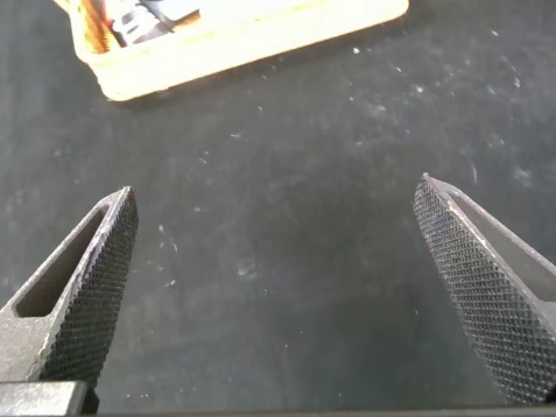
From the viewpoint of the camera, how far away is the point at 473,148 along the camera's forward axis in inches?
16.01

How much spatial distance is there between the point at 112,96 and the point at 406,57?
0.35 metres

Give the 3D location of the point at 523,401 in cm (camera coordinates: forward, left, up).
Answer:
(8.2, -5.0, -4.0)

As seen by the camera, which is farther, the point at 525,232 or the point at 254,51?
the point at 254,51

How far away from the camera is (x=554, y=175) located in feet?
1.29

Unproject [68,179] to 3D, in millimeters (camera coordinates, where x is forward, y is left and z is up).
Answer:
(408, 239, 33)

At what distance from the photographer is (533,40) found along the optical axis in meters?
0.46

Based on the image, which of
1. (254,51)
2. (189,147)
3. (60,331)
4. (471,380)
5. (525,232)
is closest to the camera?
(60,331)

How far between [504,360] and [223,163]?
0.35 metres

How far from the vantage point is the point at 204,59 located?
1.429ft

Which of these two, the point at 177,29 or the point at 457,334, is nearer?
the point at 457,334

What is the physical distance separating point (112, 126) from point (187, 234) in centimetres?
17.4

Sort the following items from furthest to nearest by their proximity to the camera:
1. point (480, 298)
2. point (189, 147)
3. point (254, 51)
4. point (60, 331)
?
1. point (254, 51)
2. point (189, 147)
3. point (480, 298)
4. point (60, 331)

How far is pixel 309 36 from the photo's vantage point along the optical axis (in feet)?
1.51

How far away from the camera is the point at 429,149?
408 millimetres

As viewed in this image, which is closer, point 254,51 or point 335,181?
point 335,181

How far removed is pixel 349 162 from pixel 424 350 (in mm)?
192

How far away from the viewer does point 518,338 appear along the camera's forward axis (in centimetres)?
8.3

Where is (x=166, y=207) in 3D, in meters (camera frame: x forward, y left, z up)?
(0.391, 0.119, 0.001)

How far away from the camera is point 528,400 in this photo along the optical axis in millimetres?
80

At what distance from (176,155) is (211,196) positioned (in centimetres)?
6.8

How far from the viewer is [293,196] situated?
39.2cm

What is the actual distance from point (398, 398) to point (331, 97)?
31.2cm
